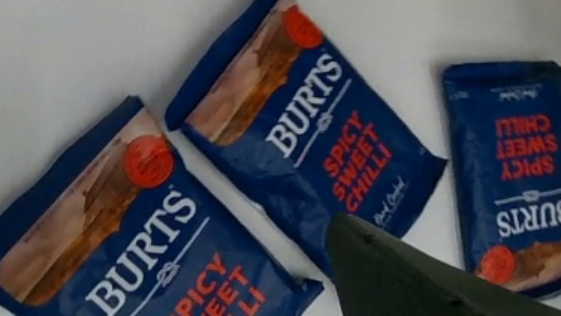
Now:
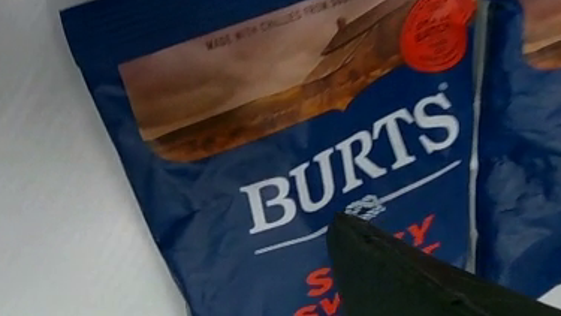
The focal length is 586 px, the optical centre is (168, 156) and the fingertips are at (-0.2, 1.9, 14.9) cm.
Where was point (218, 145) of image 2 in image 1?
[58, 284]
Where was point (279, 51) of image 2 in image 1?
[61, 224]
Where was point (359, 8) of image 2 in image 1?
[90, 181]
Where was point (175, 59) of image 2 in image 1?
[13, 255]
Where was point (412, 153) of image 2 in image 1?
[176, 228]
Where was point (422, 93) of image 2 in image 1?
[162, 196]
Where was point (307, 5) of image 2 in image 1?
[63, 195]
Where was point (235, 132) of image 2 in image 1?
[62, 273]
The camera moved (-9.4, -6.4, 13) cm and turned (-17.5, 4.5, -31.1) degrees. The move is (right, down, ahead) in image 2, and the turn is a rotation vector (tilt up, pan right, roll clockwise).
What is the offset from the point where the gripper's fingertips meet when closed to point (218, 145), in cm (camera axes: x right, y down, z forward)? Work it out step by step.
In image 1: (58, 284)
Lens distortion: small
With the camera's turn undone = (58, 284) rotated by (17.5, -4.5, 31.1) degrees = (8, 23)
Disparity in x = 8 - 218 = -210 px
Pixels from centre = 8 - 168 = -160 px
Depth = (focal length * move right - pixels from centre * move ahead) / disparity = (586 * (-9.4) - (-160) * 13) / (-210) = (-5508.4 - (-2080)) / (-210) = -3428.4 / (-210) = 16.3 cm
Right of the camera = (x - centre x) * depth / focal length = (218 - 168) * 16.3 / 586 = 1.4 cm
Down from the camera = (y - centre y) * depth / focal length = (145 - 156) * 16.3 / 586 = -0.3 cm
Offset = (right, down, depth) - fingertips = (1.4, -0.3, 16.3) - (-0.2, 1.9, 14.9) = (1.6, -2.2, 1.4) cm
Between the fingers? no
